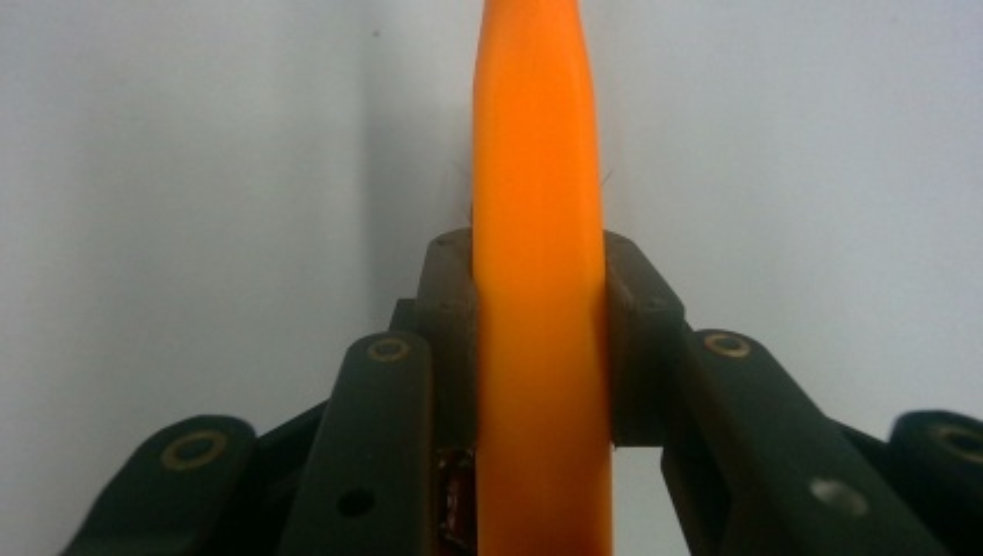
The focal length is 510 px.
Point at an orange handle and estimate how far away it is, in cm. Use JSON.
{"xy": [543, 429], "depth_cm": 8.0}
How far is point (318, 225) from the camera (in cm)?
14.2
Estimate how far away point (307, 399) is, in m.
0.133
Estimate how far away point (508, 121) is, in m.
0.082
